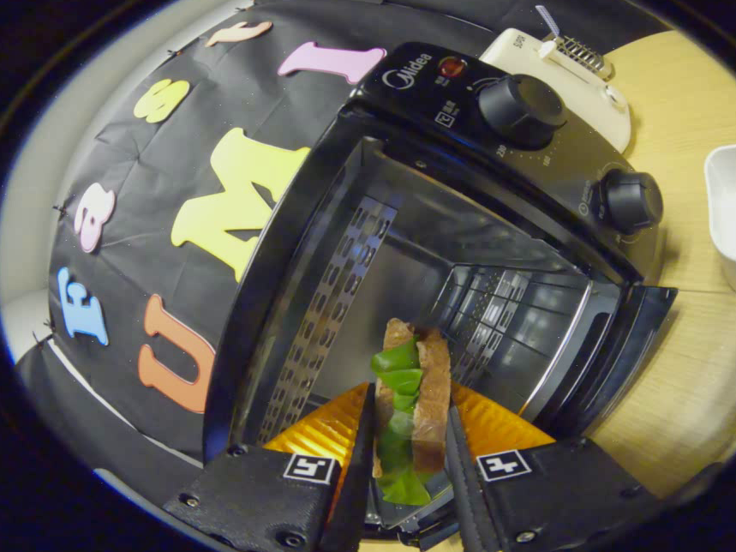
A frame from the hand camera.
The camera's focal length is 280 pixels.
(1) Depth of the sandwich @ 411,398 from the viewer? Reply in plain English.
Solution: 10.8 cm from the camera.
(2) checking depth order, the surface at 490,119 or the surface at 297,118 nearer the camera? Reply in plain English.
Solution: The surface at 490,119, I think.
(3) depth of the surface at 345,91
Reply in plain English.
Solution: 52.1 cm or so.
